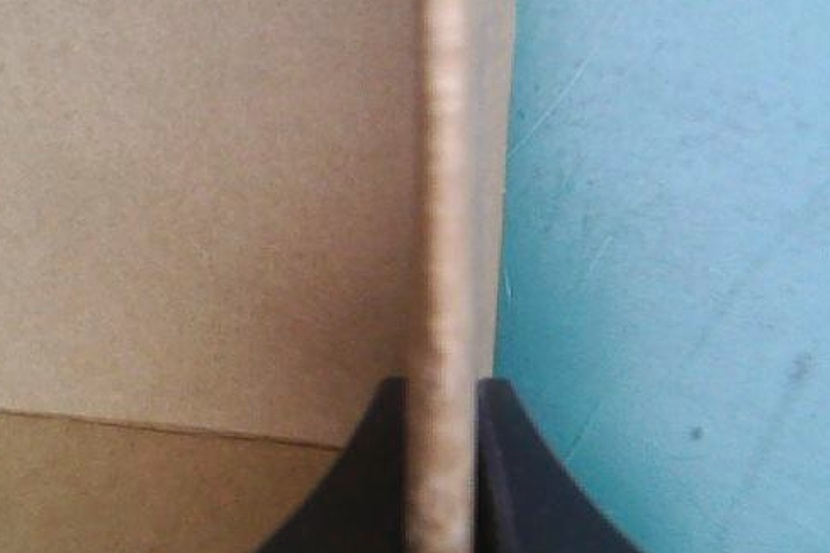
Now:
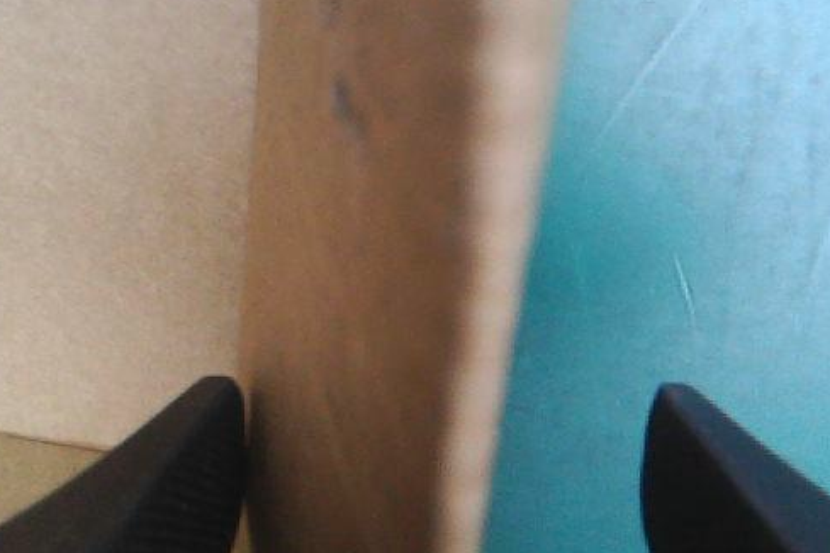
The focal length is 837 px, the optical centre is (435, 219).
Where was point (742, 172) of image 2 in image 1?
[546, 224]
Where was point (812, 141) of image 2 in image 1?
[585, 214]
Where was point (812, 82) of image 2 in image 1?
[587, 181]
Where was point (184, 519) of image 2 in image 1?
on the gripper
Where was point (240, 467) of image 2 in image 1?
on the gripper
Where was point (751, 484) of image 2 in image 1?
on the gripper
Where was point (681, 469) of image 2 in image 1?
on the gripper
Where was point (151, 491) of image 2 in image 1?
on the gripper
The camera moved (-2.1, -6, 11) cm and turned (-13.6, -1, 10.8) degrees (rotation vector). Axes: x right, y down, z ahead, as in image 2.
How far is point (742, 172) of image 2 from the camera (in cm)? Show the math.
In image 1: (546, 224)
Lens distortion: small
With the camera's turn undone = (546, 224) rotated by (13.6, 1, -10.8) degrees = (544, -1)
Shift in x = 544 − 742 = -198 px
Pixels from centre = 544 − 435 = 109 px
Depth = (focal length × move right − pixels from centre × move ahead) / shift = (837 × (-2.1) − 109 × 11) / (-198) = (-1757.7 − 1199) / (-198) = -2956.7 / (-198) = 14.9 cm
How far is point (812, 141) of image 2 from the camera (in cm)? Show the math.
In image 1: (585, 214)
Lens distortion: small
With the camera's turn undone = (585, 214) rotated by (13.6, 1, -10.8) degrees = (583, -19)
Shift in x = 583 − 812 = -229 px
Pixels from centre = 583 − 435 = 148 px
Depth = (focal length × move right − pixels from centre × move ahead) / shift = (837 × (-2.1) − 148 × 11) / (-229) = (-1757.7 − 1628) / (-229) = -3385.7 / (-229) = 14.8 cm
